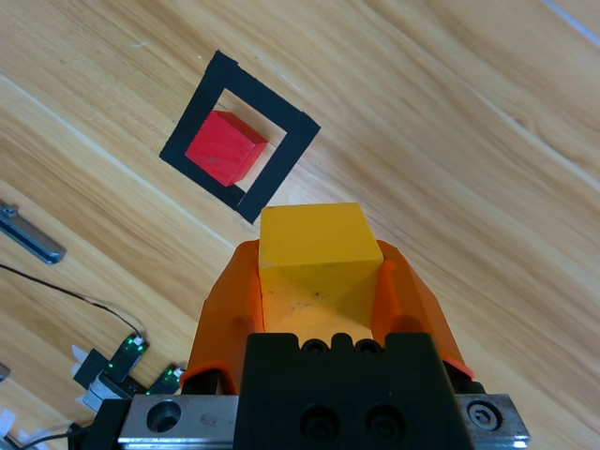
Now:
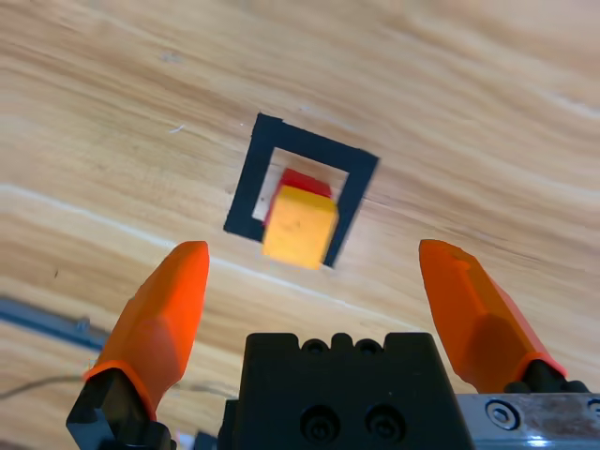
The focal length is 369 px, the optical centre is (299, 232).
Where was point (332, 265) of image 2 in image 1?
[252, 222]
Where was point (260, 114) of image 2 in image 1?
[218, 52]
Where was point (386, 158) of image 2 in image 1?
[325, 129]
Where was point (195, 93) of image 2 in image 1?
[163, 13]
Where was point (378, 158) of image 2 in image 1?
[319, 128]
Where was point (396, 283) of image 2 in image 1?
hidden
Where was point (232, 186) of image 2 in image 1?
[177, 115]
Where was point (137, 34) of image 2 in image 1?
out of view
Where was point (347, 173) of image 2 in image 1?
[285, 133]
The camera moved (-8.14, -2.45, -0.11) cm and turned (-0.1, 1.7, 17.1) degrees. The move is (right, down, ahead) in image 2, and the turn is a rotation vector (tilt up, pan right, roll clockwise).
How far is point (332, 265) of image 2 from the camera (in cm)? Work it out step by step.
Same point in image 1: (252, 222)
Lens distortion: small
Corrected for the turn = (252, 222) rotated by (0.1, -1.7, -17.1) degrees = (240, 237)
Disparity in x = 240 − 332 = -92 px
Pixels from centre = 240 − 299 = -59 px
Depth = (focal length × move right − pixels from centre × move ahead) ÷ disparity = (369 × (-8.14) − (-59) × (-0.11)) ÷ (-92) = (-3003.66 − 6.49) ÷ (-92) = -3010.15 ÷ (-92) = 32.7 cm
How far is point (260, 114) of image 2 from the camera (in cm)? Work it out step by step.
Same point in image 1: (218, 52)
Lens distortion: small
Corrected for the turn = (218, 52) rotated by (0.1, -1.7, -17.1) degrees = (156, 83)
Disparity in x = 156 − 260 = -104 px
Pixels from centre = 156 − 299 = -143 px
Depth = (focal length × move right − pixels from centre × move ahead) ÷ disparity = (369 × (-8.14) − (-143) × (-0.11)) ÷ (-104) = (-3003.66 − 15.73) ÷ (-104) = -3019.39 ÷ (-104) = 29.0 cm
